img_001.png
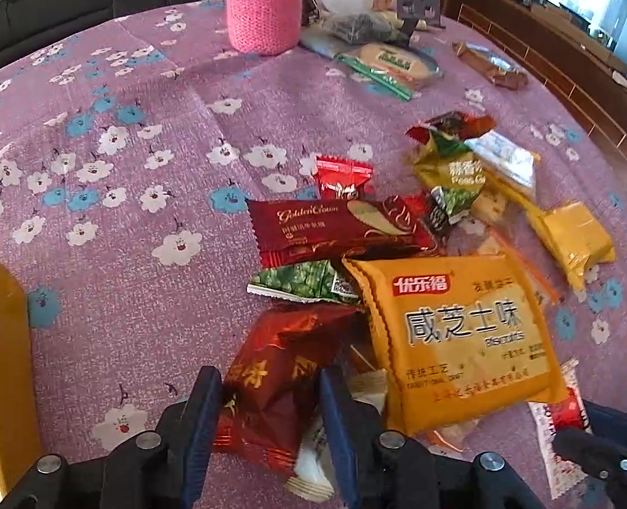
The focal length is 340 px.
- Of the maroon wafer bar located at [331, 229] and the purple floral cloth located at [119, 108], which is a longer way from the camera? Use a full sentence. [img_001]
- Of the maroon wafer bar located at [331, 229] and the purple floral cloth located at [119, 108], the more remote from the camera is the purple floral cloth.
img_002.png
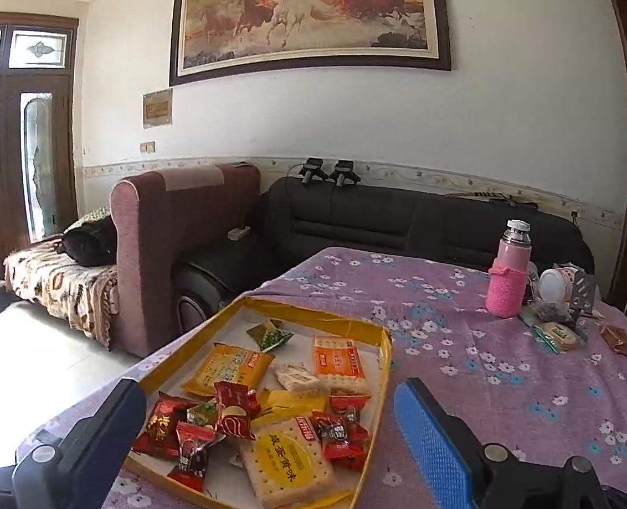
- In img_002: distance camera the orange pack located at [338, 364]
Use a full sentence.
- The z-distance from the camera to the orange pack located at [338, 364] is 399 millimeters.
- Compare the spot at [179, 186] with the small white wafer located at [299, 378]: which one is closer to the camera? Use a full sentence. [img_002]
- Between the spot at [179, 186] and the small white wafer located at [299, 378], the one closer to the camera is the small white wafer located at [299, 378].
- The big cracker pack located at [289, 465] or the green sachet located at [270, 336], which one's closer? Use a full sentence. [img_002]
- Between the green sachet located at [270, 336] and the big cracker pack located at [289, 465], the lens is nearest to the big cracker pack.
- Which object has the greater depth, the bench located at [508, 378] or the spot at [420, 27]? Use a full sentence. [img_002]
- As for the bench located at [508, 378] and the spot at [420, 27], the farther away is the spot at [420, 27].
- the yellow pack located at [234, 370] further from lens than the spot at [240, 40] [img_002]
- Nope.
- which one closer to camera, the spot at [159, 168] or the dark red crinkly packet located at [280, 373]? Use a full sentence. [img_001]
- The nearer to the camera, of the spot at [159, 168] and the dark red crinkly packet located at [280, 373], is the dark red crinkly packet located at [280, 373].
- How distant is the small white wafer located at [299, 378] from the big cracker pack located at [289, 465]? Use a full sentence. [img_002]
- The estimated distance from the small white wafer located at [299, 378] to the big cracker pack located at [289, 465] is 119 millimeters.
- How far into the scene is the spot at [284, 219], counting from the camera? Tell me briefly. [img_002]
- The depth of the spot at [284, 219] is 1854 millimeters.
